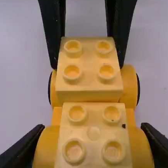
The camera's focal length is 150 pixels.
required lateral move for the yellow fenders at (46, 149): left
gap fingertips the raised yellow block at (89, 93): 3.3 cm
